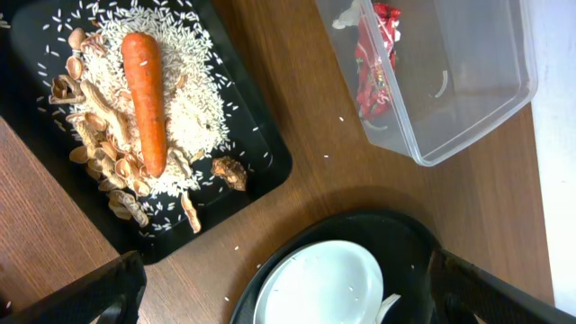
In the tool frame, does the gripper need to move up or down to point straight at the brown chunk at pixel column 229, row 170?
down

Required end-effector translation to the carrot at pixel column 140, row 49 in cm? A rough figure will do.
left: 13 cm / up: 5 cm / forward: 20 cm

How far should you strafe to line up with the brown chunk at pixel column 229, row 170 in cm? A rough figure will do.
left: 6 cm

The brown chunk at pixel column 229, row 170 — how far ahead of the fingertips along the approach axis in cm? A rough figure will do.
20 cm

